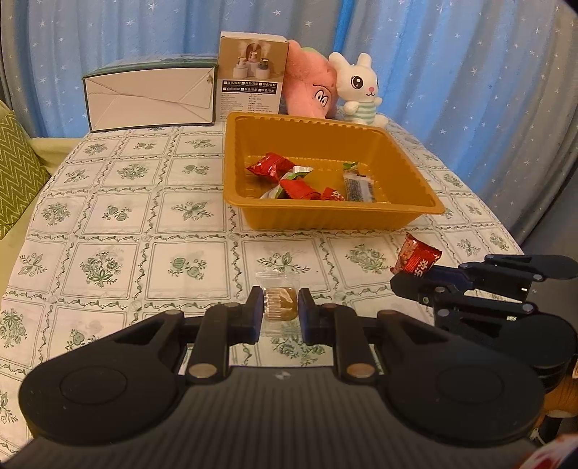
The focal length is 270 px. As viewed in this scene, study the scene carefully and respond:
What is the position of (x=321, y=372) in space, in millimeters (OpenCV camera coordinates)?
(10, 36, 60)

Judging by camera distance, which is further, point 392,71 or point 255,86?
point 392,71

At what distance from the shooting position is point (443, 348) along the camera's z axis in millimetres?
63

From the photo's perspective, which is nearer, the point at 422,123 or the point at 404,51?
the point at 404,51

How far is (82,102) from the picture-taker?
758 millimetres

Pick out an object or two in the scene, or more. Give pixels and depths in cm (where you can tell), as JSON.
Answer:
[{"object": "worktop", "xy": [108, 224], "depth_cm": 28.5}, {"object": "clear-wrapped brown candy", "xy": [281, 304]}]

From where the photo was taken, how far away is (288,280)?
0.275 metres

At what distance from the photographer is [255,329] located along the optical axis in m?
0.094

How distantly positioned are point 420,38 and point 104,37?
1.040 meters

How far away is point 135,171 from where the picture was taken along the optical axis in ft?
1.183

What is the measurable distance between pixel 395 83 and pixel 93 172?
85.4 cm

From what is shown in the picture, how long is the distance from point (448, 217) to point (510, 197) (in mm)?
907

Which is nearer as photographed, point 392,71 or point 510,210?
point 392,71

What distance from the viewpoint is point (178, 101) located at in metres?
0.453

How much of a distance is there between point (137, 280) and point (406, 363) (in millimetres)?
256

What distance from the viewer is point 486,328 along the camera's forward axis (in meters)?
0.105

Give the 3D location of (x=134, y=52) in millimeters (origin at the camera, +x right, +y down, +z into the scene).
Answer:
(-478, -572, 636)

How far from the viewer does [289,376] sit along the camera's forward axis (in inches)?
2.32
